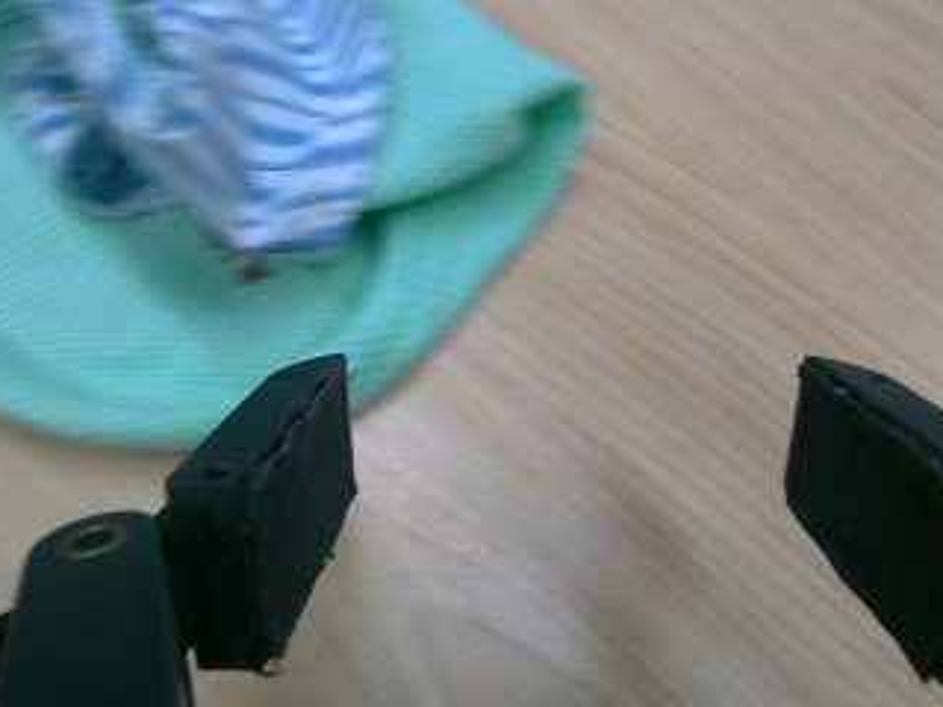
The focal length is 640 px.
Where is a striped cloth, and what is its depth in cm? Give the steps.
Position in the image: (290, 101)
Edge pixels: (33, 139), (378, 139)
Size in the image = 378 - 33 = 345 px
Real size ~ 7.5 cm
Distance = focal length * real size / size in the image = 640 * 7.5 / 345 = 13.9 cm
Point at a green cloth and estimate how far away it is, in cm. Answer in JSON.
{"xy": [69, 322], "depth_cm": 12.5}
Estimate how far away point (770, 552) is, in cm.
13.0
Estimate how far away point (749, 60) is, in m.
0.206
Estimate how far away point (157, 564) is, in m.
0.059
